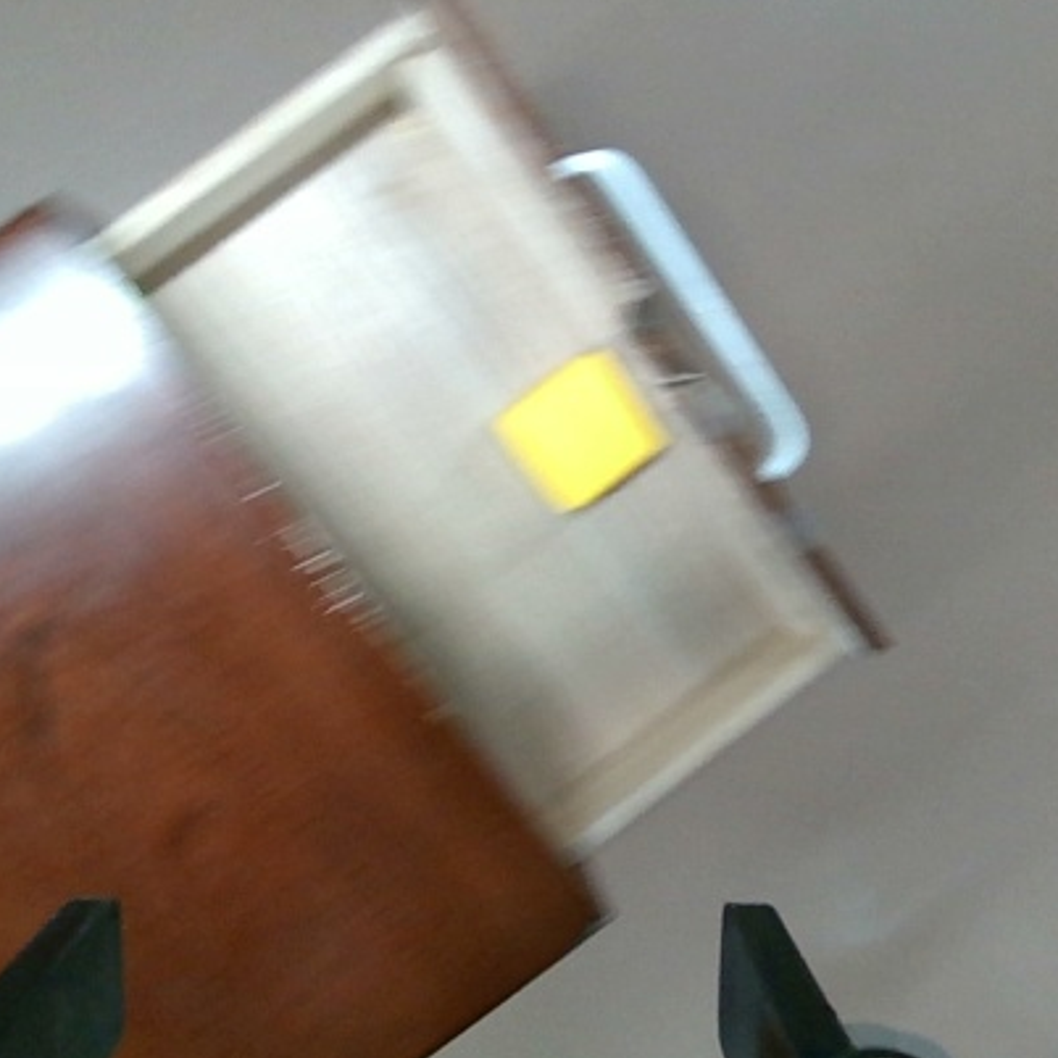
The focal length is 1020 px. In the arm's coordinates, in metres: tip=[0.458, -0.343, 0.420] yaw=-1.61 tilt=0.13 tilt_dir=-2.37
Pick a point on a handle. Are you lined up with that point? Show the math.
Handle: at (756, 382)
Going straight down, the gripper lands at: (401, 559)
Gap right in the picture ≈ 0.161 m
Gap up in the picture ≈ 0.076 m
Picture right, in the arm's axes = (cos(yaw), sin(yaw)) = (cos(-1.61), sin(-1.61)) = (-0.039, -0.999)
Picture up, in the arm's axes = (-sin(yaw), cos(yaw)) = (0.999, -0.039)
Move = gap right × picture right + gap up × picture up = 0.161 × (-0.039, -0.999) + 0.076 × (0.999, -0.039) = (0.070, -0.164) m
Target = tip + move = (0.458, -0.343) + (0.070, -0.164) = (0.528, -0.507) m
Distance to move = √(0.070² + (-0.164)²) = 0.178 m
Lined up (within 0.02 m)? 0.178 ≥ 0.02, so no
